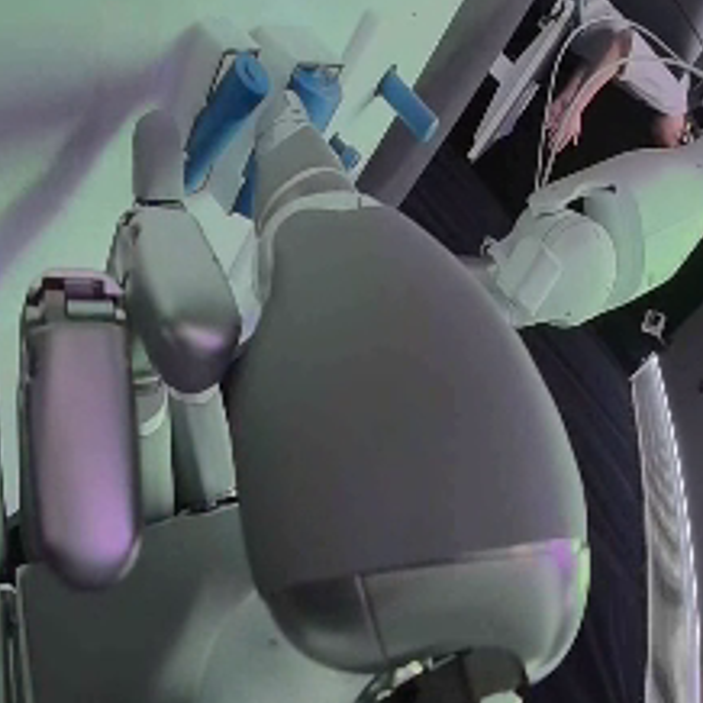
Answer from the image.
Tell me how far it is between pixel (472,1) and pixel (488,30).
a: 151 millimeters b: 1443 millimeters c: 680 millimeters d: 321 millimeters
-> a: 151 millimeters
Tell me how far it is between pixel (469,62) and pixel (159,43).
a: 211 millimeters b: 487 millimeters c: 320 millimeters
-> b: 487 millimeters
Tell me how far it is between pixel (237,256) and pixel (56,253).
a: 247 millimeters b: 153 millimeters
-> b: 153 millimeters
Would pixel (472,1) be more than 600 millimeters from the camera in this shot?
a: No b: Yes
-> a: No
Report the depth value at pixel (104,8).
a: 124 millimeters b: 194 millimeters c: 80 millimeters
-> c: 80 millimeters
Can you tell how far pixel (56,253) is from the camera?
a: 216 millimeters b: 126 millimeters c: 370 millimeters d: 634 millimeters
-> b: 126 millimeters
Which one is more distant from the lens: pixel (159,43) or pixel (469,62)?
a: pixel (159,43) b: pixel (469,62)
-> b: pixel (469,62)
